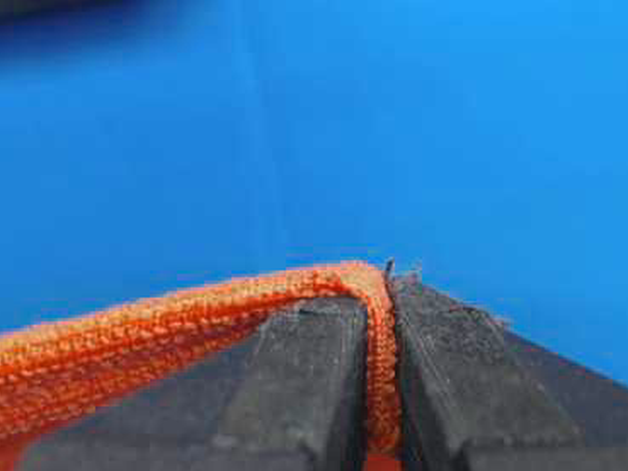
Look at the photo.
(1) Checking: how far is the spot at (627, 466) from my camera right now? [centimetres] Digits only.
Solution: 7.6
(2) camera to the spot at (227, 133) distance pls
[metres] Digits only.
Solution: 0.343
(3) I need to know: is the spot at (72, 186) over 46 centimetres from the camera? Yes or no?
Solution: no
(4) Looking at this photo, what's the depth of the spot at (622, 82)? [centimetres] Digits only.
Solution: 33.3
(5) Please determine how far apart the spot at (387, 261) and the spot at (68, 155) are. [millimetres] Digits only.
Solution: 111
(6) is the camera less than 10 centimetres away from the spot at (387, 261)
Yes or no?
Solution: no
